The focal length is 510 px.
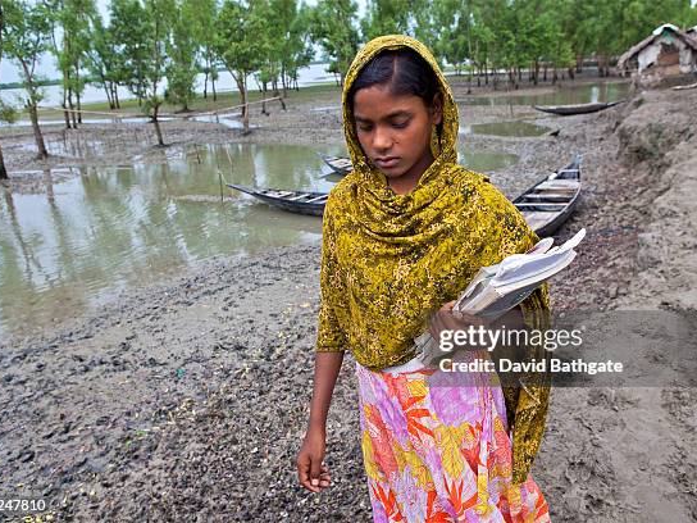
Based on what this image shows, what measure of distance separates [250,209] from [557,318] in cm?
905

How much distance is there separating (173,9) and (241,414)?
32.3 metres

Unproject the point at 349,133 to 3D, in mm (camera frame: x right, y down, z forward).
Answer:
(2, -357, 1431)

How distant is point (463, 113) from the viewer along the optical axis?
89.6 feet

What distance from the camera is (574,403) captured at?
322 centimetres

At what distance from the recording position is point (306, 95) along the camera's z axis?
1713 inches

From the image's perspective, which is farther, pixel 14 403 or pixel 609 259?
pixel 609 259

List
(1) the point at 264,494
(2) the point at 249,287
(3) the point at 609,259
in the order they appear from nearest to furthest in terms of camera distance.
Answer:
1. (1) the point at 264,494
2. (3) the point at 609,259
3. (2) the point at 249,287

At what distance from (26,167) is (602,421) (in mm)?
22986

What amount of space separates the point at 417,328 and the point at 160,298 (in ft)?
22.1

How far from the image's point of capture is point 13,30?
729 inches

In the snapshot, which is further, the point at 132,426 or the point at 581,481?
the point at 132,426

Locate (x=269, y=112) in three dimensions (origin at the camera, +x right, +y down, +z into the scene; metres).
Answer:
(-5.27, -10.00, 34.27)

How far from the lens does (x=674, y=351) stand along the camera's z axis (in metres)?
3.31

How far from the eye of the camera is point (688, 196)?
6.39 meters

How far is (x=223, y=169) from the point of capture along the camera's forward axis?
18.3 meters

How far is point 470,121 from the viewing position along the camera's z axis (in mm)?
24893

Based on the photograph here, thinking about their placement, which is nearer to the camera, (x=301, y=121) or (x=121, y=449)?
(x=121, y=449)

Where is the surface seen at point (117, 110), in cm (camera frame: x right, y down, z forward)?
(-1746, -1137, 3877)

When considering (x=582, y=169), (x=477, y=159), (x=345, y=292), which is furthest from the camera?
(x=477, y=159)

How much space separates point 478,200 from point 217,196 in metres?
13.5

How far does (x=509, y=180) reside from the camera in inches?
492

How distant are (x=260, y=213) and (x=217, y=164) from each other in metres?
8.09
